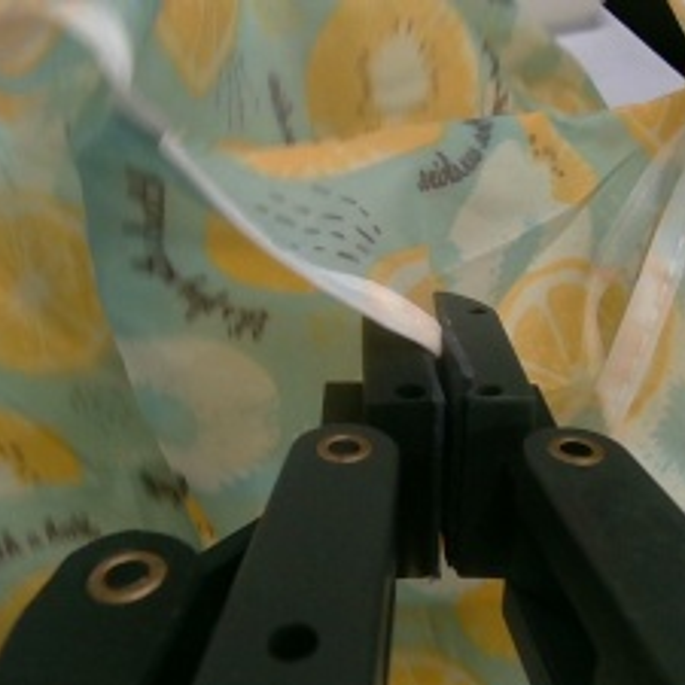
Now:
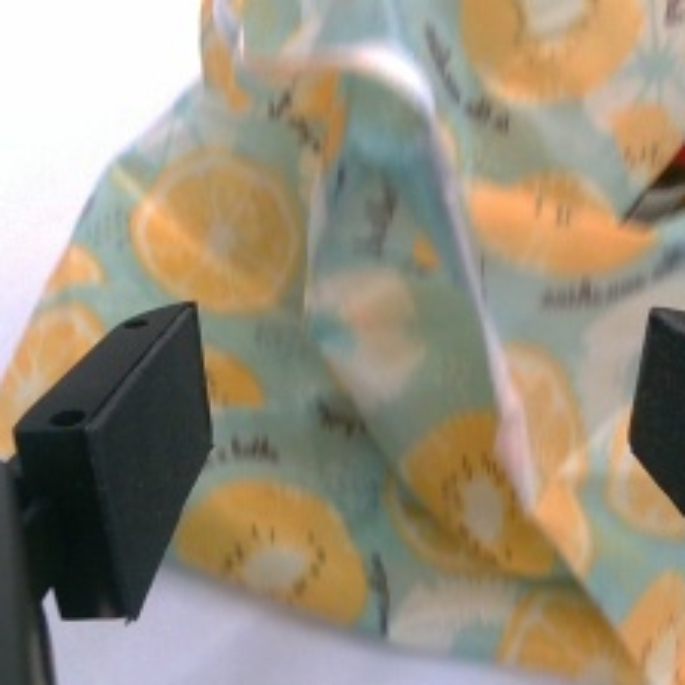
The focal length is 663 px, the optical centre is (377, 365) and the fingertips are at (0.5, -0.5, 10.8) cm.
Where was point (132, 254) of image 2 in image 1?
out of view
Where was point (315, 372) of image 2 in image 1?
[138, 437]
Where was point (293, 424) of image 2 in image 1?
[116, 497]
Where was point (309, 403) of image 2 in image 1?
[131, 472]
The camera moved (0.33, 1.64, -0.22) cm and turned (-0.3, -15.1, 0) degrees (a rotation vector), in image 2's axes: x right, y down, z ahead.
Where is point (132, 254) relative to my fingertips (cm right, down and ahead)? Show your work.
In image 1: out of view, so can't triangulate
Depth ≈ 18.9 cm
Right of the camera = (x - centre x) * depth / focal length = (132 - 377) * 18.9 / 663 = -7.0 cm
Down from the camera = (y - centre y) * depth / focal length = (254 - 365) * 18.9 / 663 = -3.2 cm
Offset = (right, down, depth) - fingertips = (-7.0, -3.2, 18.9) - (0.5, -0.5, 10.8) = (-7.5, -2.7, 8.1) cm
Would the fingertips close on that exact spot? no
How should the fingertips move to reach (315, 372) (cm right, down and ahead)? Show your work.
In image 1: (138, 437)
Lens distortion: small
Corrected for the turn = (138, 437) rotated by (0.3, 15.1, 0) degrees = (322, 430)
Disparity in y = 430 - 372 = 58 px
Pixels from centre = 430 - 365 = 65 px
Depth = (focal length * move down - pixels from centre * move ahead) / disparity = (663 * 1.64 - 65 * (-0.22)) / 58 = (1087.32 - (-14.3)) / 58 = 1101.62 / 58 = 19.0 cm
Right of the camera = (x - centre x) * depth / focal length = (315 - 377) * 19.0 / 663 = -1.8 cm
Down from the camera = (y - centre y) * depth / focal length = (372 - 365) * 19.0 / 663 = 0.2 cm
Offset = (right, down, depth) - fingertips = (-1.8, 0.2, 19.0) - (0.5, -0.5, 10.8) = (-2.3, 0.7, 8.2) cm
Would the fingertips close on that exact spot? no
